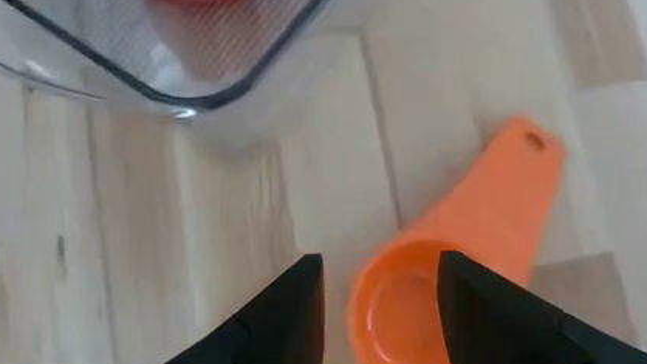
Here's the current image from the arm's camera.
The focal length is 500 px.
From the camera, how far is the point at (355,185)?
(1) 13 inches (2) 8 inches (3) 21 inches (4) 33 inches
(2) 8 inches
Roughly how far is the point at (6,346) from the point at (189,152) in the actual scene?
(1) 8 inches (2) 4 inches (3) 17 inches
(2) 4 inches
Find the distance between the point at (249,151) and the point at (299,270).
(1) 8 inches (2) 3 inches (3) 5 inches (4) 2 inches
(3) 5 inches
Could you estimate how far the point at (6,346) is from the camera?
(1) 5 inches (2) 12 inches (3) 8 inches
(3) 8 inches
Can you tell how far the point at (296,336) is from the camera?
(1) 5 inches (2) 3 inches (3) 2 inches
(2) 3 inches
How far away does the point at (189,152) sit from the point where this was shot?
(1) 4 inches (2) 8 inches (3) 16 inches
(2) 8 inches
